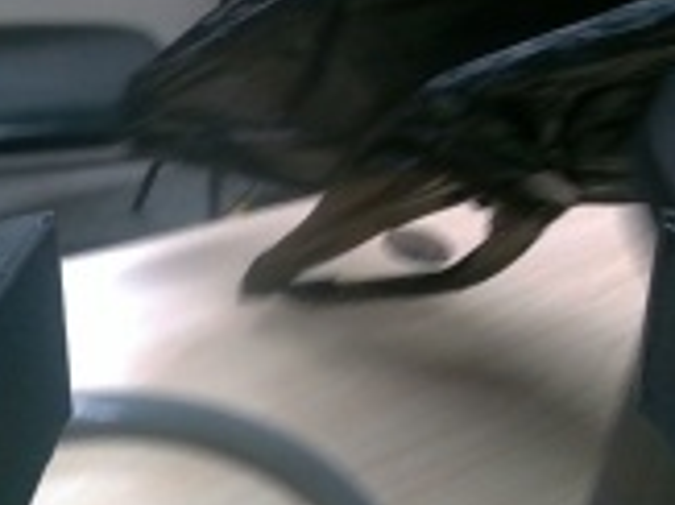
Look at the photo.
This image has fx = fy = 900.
In this image, pixel (80, 68) is behind pixel (213, 403) by roughly 0.938 m.
Going straight from pixel (287, 457) to pixel (80, 68) covers 1.126 m.
The z-distance from the camera to pixel (192, 353) is 0.503 m.
For pixel (287, 457) versus pixel (209, 155), closer to the camera is pixel (287, 457).
Measured in 3D, the distance from pixel (192, 353) to pixel (213, 403) is 0.041 m.
In this image, the depth of pixel (494, 101) is roughly 0.380 m.
The depth of pixel (47, 68) is 1.388 m.
